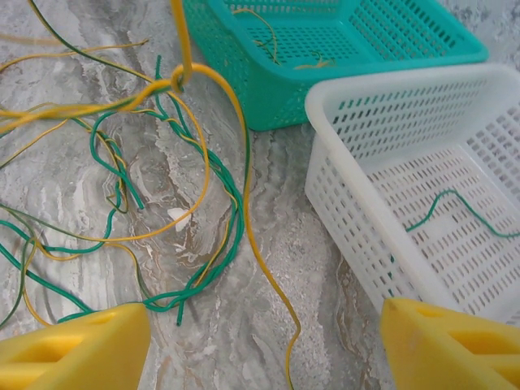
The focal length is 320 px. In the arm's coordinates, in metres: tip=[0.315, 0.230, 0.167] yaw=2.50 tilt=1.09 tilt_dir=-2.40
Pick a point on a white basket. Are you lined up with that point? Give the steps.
White basket: at (407, 136)
Spot straight below the gripper: (190, 373)
Error right in the picture ≈ 0.211 m
Error up in the picture ≈ 0.236 m
Picture right, in the arm's axes = (cos(yaw), sin(yaw)) = (cos(2.50), sin(2.50)) = (-0.801, 0.598)
Picture up, in the arm's axes = (-sin(yaw), cos(yaw)) = (-0.598, -0.801)
Move = error right · picture right + error up · picture up = 0.211 · (-0.801, 0.598) + 0.236 · (-0.598, -0.801) = (-0.310, -0.063) m
New position = tip + move = (0.315, 0.230) + (-0.310, -0.063) = (0.005, 0.167) m
Length of the move = √((-0.310)² + (-0.063)²) = 0.316 m
Lined up (within 0.02 m)? 0.316 ≥ 0.02, so no
